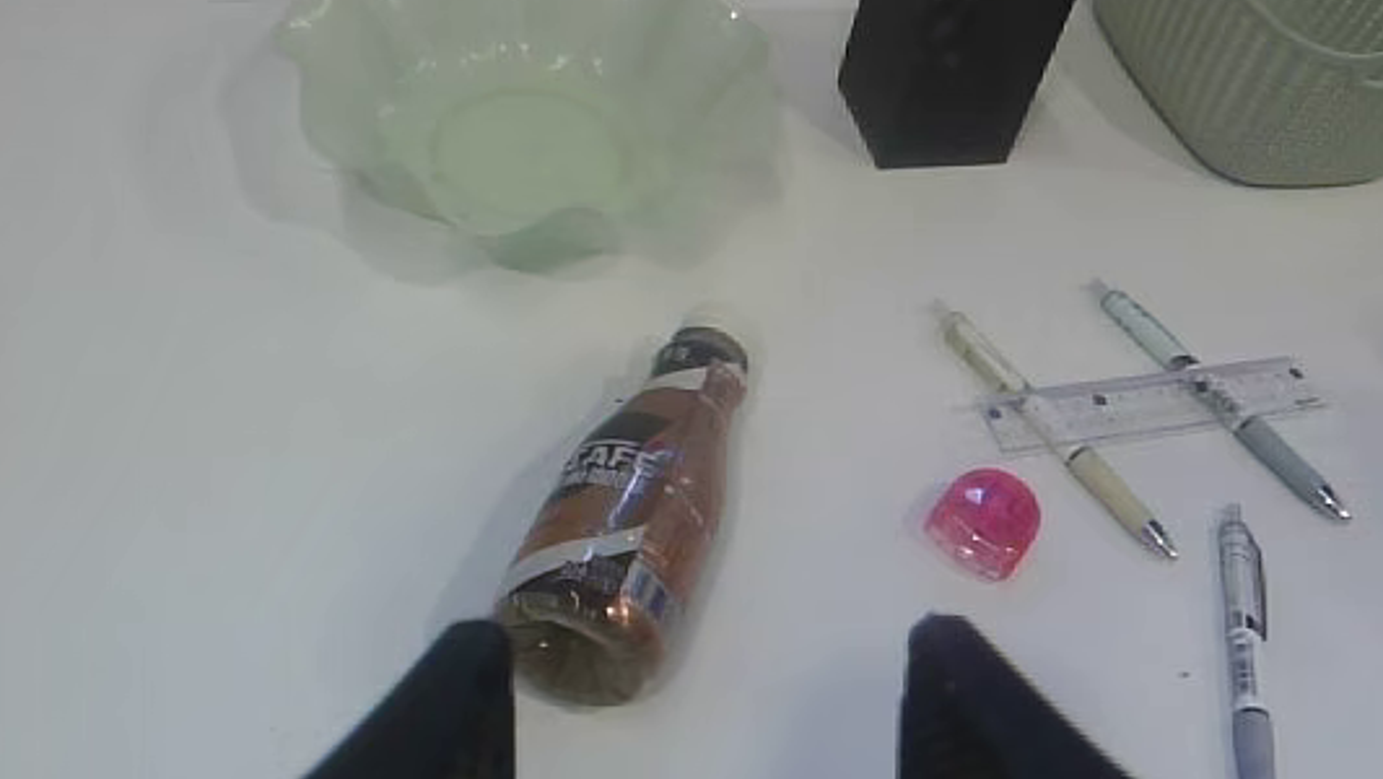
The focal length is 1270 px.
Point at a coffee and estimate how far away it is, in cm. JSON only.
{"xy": [624, 523], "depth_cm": 40.4}
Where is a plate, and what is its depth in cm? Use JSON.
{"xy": [377, 16], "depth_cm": 58.5}
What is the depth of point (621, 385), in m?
0.516
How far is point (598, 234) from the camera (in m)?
0.530
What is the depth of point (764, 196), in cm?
60.6
